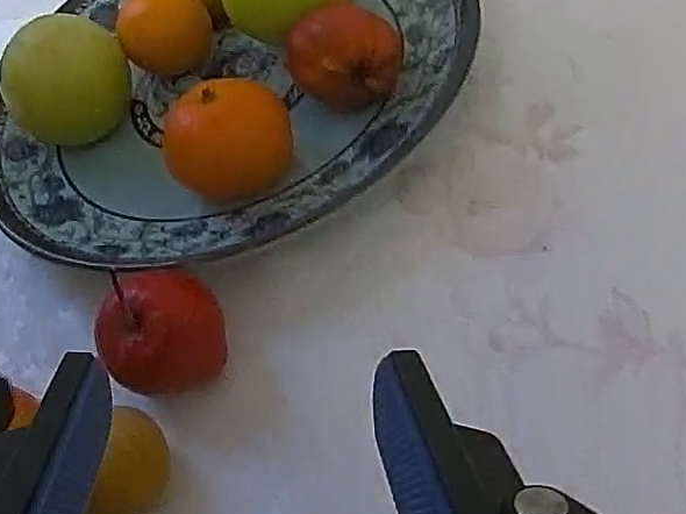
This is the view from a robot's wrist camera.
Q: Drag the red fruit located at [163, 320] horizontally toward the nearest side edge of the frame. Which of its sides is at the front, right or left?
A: left
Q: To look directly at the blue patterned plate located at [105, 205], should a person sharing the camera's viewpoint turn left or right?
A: left
